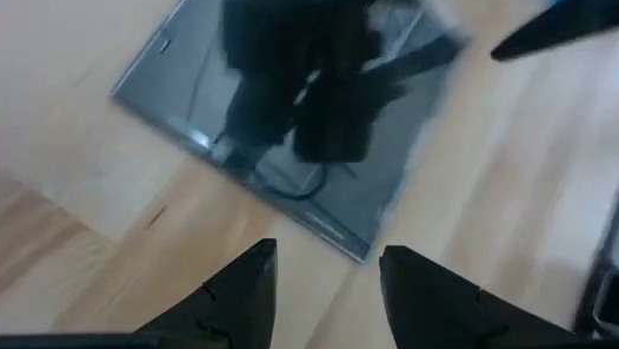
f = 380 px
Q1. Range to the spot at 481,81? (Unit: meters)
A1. about 0.244 m

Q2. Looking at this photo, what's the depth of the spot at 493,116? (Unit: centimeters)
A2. about 24.8 cm

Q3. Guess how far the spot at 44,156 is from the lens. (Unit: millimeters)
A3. about 121 mm

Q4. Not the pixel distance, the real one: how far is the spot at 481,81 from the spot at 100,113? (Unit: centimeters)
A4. about 21.6 cm

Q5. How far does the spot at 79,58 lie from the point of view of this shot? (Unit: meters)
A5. about 0.129 m

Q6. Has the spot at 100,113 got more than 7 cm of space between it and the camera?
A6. yes

